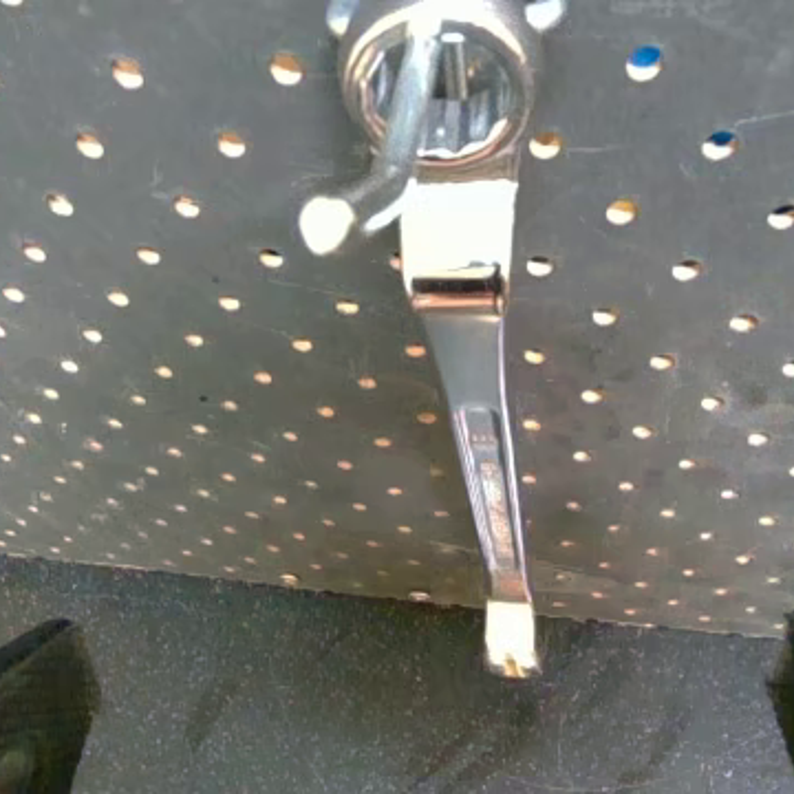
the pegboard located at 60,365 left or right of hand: Left
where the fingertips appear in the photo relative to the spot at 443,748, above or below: Above
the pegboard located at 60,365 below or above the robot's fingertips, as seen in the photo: Above
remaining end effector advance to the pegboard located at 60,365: 9.0 cm
